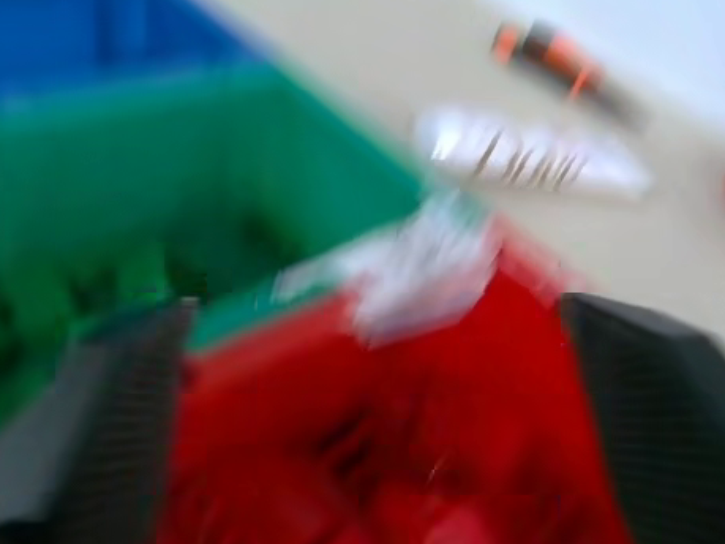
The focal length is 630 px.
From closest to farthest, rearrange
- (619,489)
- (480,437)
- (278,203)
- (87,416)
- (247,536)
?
(87,416), (619,489), (247,536), (480,437), (278,203)

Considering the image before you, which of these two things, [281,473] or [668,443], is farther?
[281,473]

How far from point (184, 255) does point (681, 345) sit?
0.741 ft

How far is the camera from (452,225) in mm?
212

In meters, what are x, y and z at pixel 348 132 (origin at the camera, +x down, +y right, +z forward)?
(-0.055, -0.006, 0.246)

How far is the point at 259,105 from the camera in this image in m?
0.257

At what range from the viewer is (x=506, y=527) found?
0.181 meters

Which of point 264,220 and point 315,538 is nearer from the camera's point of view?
point 315,538

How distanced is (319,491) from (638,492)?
0.107 m

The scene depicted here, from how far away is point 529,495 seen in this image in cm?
19.2

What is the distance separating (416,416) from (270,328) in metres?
0.070

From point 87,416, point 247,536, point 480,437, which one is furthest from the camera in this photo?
point 480,437

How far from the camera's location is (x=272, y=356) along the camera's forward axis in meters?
0.156

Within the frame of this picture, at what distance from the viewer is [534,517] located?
0.187 metres

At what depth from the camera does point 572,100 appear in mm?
512

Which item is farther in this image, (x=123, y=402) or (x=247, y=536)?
(x=247, y=536)

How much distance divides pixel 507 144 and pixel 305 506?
0.277 meters

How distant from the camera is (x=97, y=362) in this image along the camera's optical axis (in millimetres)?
73

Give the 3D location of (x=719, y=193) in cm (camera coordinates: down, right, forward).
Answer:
(-5.5, 24.8, 43.5)

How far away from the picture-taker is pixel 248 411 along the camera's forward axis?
0.161 m

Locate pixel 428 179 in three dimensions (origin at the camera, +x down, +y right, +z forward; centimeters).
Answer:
(-3.4, 2.4, 22.9)

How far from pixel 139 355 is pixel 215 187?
200mm

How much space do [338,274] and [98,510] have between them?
0.124 meters
